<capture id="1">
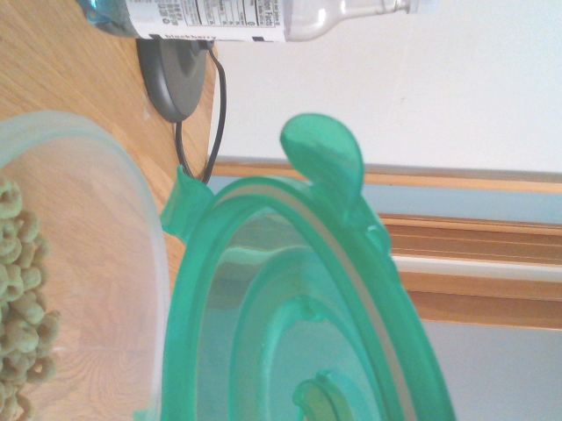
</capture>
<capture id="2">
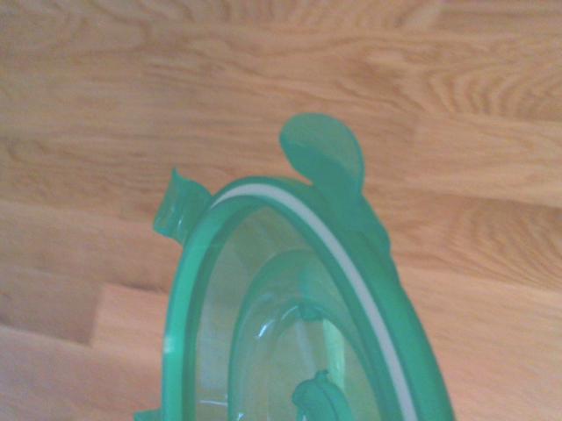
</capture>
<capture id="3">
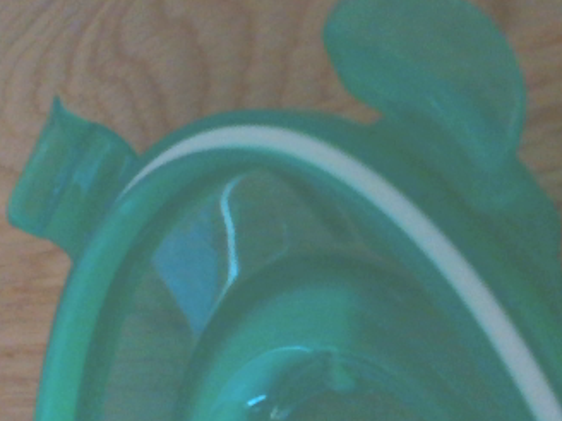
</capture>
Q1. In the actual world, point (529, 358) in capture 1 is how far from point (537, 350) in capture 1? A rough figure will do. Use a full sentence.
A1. Measured point to point, point (529, 358) in capture 1 and point (537, 350) in capture 1 are 4 centimetres apart.

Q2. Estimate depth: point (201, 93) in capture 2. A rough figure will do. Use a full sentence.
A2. Point (201, 93) in capture 2 appears at a camera distance of 38 centimetres.

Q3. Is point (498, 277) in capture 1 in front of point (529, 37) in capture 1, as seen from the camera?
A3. no

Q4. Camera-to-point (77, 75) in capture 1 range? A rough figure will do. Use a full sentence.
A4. The range from the camera to point (77, 75) in capture 1 is 32 centimetres.

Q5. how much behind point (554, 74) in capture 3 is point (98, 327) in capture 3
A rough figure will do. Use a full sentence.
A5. The difference in camera distance, point (98, 327) in capture 3 minus point (554, 74) in capture 3, is 6 centimetres.

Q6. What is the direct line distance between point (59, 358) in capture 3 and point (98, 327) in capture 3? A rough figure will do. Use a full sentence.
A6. distance from point (59, 358) in capture 3 to point (98, 327) in capture 3 is roughly 1 centimetre

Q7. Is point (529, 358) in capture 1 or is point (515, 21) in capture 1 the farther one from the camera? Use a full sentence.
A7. Of point (529, 358) in capture 1 and point (515, 21) in capture 1, the more remote from the camera is point (529, 358) in capture 1.

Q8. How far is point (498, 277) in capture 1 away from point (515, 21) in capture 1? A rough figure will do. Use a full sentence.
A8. Taking depth into account, point (498, 277) in capture 1 and point (515, 21) in capture 1 are 163 centimetres apart.

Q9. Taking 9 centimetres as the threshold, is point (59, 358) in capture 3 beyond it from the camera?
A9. yes

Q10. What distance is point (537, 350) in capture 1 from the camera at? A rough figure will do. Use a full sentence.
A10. Point (537, 350) in capture 1 is at a depth of 202 centimetres.

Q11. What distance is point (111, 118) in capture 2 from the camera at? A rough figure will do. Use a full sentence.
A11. Point (111, 118) in capture 2 appears at a camera distance of 40 centimetres.

